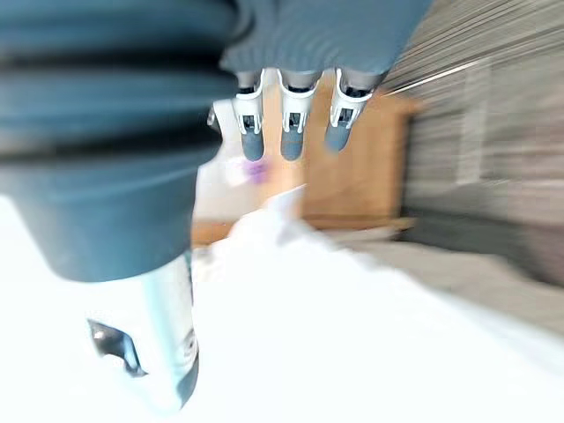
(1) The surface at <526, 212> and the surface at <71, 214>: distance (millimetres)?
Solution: about 758 mm
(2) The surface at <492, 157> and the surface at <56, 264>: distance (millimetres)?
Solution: about 802 mm
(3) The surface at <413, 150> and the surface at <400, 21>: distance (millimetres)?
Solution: about 856 mm
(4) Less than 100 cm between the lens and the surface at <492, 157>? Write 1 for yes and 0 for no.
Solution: 1
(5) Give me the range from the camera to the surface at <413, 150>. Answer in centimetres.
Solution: about 80.7 cm
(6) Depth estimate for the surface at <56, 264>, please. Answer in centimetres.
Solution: about 6.1 cm
